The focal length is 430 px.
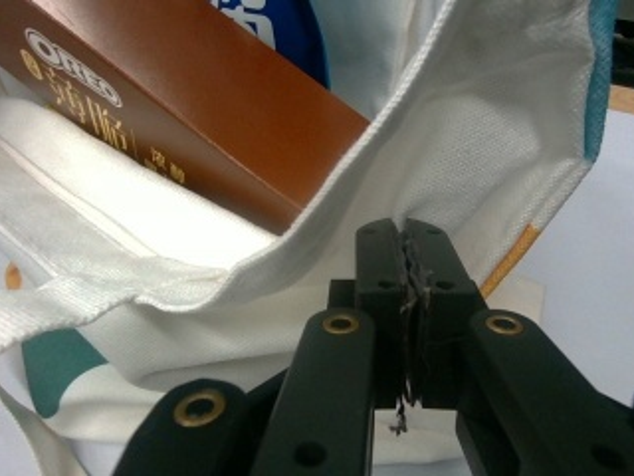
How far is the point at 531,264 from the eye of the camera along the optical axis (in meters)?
0.24

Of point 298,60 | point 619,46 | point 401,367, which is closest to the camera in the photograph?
point 401,367

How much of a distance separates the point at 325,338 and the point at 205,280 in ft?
0.17

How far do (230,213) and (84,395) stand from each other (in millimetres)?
123

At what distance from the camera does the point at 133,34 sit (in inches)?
5.36

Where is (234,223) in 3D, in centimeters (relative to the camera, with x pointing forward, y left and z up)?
(12.0, 2.2, 0.4)

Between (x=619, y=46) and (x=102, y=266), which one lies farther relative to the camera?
(x=619, y=46)

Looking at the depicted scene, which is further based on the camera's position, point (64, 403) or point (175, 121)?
point (64, 403)

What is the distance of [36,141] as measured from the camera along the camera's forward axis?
0.534 feet

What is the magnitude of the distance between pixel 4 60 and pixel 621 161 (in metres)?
0.34

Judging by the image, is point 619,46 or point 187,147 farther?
point 619,46

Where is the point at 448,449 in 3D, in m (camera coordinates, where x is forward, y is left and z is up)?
(0.175, -0.055, -0.088)

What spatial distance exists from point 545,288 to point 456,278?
0.586ft

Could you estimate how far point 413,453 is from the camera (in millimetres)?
175

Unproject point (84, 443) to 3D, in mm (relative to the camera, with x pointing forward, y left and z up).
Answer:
(198, 102, -91)

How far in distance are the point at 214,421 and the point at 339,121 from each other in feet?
0.29

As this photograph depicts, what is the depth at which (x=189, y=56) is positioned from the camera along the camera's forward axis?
136 mm

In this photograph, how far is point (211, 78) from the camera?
134 millimetres

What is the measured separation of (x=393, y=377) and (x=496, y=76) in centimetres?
6.9

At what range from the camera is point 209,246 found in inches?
4.78

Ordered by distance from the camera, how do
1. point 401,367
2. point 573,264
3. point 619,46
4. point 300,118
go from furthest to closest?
point 619,46, point 573,264, point 300,118, point 401,367

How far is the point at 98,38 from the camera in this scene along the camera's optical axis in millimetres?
134

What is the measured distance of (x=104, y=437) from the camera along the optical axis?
0.630 ft
